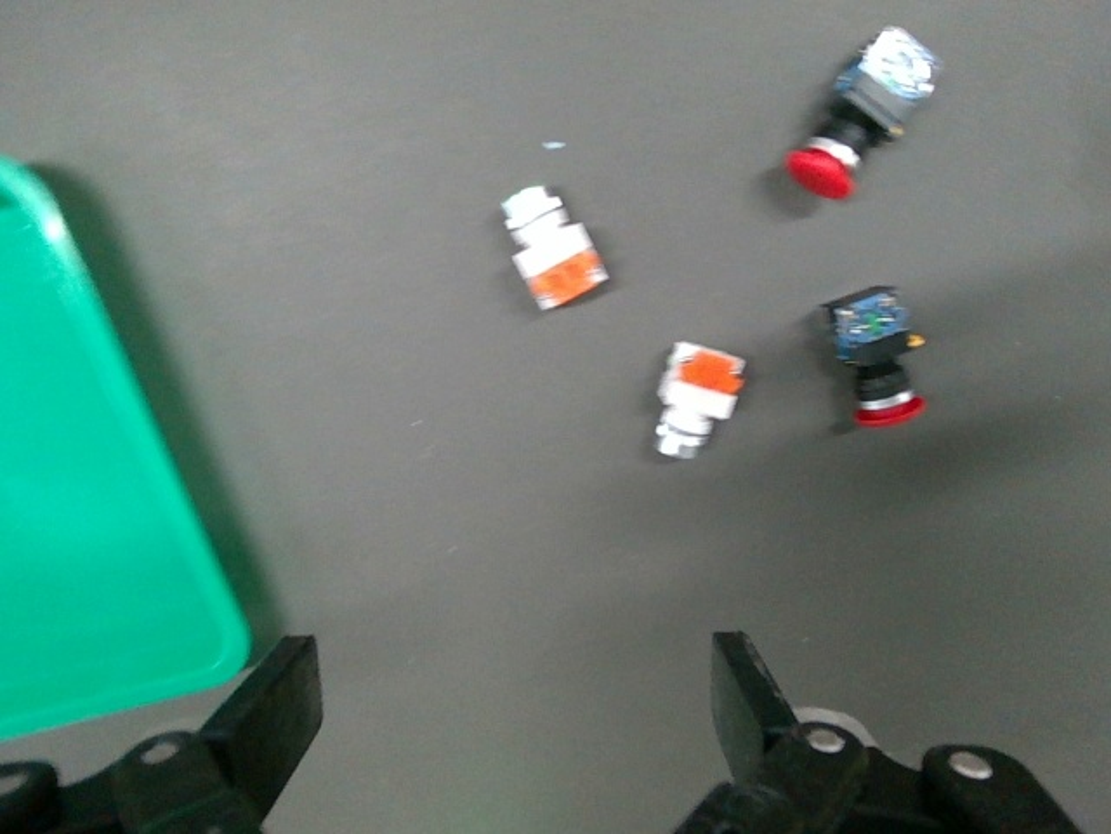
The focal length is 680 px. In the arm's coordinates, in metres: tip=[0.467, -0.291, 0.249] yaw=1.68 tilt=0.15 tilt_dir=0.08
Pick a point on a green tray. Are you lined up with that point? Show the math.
Green tray: at (122, 617)
Where the gripper would land: (545, 426)
Offset right in the image ≈ -0.287 m
Offset up in the image ≈ -0.128 m
Image right, in the arm's axes = (cos(yaw), sin(yaw)) = (cos(1.68), sin(1.68)) = (-0.109, 0.994)
Image up, in the arm's axes = (-sin(yaw), cos(yaw)) = (-0.994, -0.109)
Move = offset right × image right + offset up × image up = -0.287 × (-0.109, 0.994) + (-0.128) × (-0.994, -0.109) = (0.159, -0.271) m
Goal = tip + move = (0.467, -0.291) + (0.159, -0.271) = (0.626, -0.562) m
Distance to move = √(0.159² + (-0.271)²) = 0.314 m
Lined up (within 0.02 m)? 0.314 ≥ 0.02, so no
